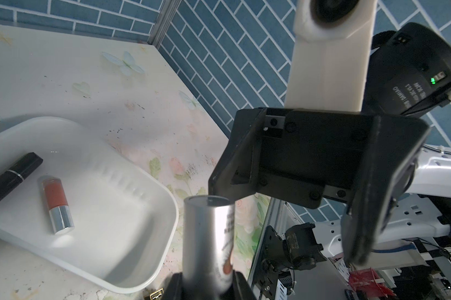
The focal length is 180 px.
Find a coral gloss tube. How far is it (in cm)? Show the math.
Pixel: (53, 188)
Endpoints: (50, 178), (65, 233)
Apparent size = √((65 − 50)² + (233 − 178)²) = 57 px
Actual size ≈ 7.6 cm
Depth = focal length × actual size / apparent size = 180 × 7.6 / 57 = 24.0 cm
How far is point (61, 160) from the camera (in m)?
0.30
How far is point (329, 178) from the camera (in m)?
0.13
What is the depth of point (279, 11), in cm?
50.9
